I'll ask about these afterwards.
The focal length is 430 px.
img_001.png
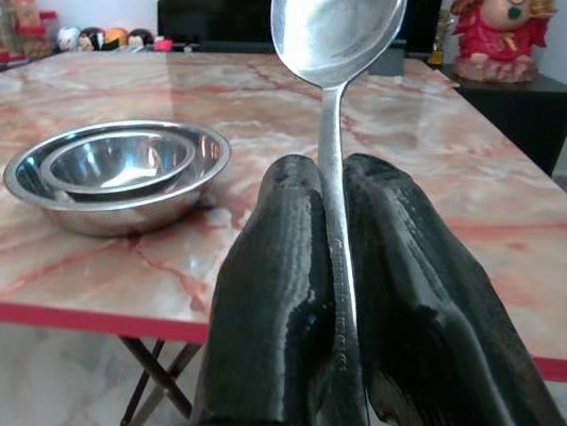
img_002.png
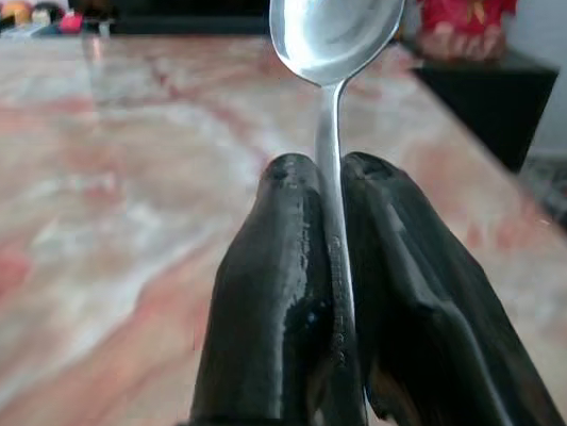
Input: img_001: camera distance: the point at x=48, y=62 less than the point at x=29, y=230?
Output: no
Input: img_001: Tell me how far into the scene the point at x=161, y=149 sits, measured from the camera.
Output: Around 14.7 in.
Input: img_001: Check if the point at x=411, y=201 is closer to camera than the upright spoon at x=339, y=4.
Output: yes
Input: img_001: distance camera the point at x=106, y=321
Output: Close to 10.0 in.
